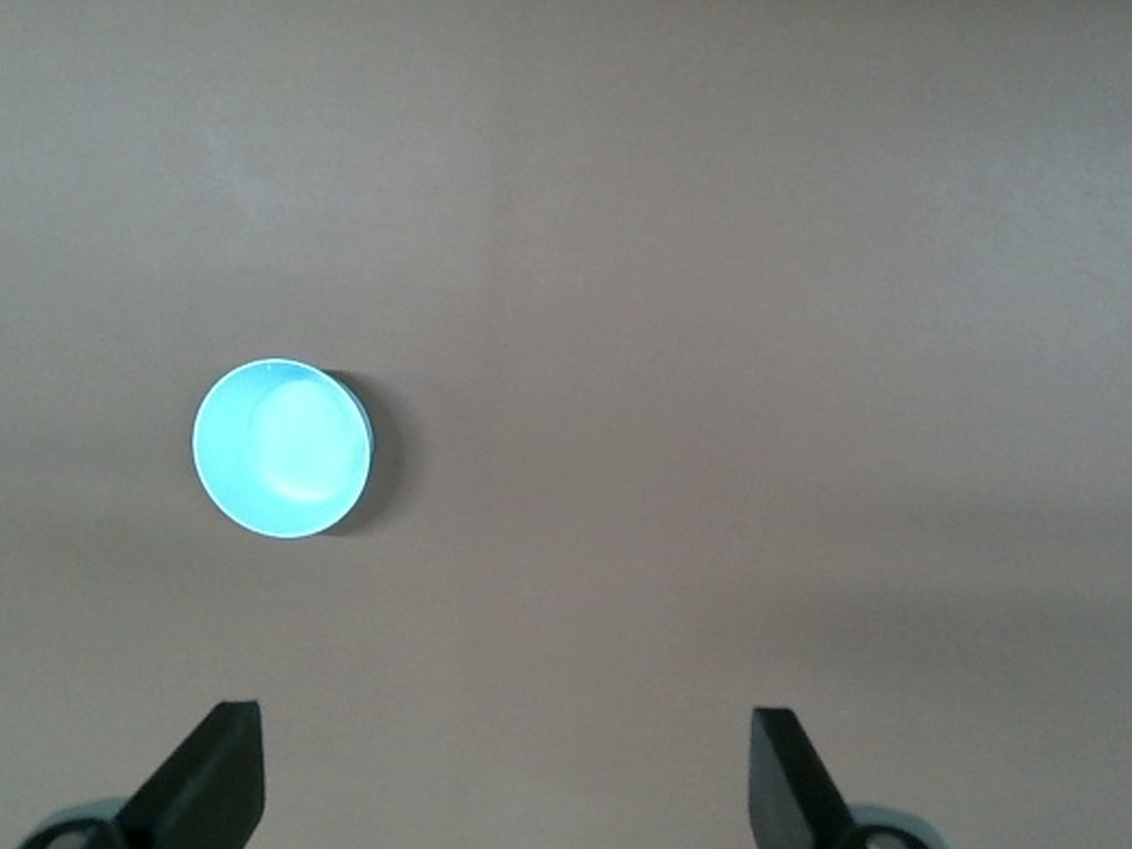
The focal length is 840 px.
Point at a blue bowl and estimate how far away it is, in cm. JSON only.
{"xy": [284, 435], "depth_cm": 58.1}
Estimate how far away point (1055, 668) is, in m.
0.57
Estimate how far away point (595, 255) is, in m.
0.56
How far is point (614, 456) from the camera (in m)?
0.57
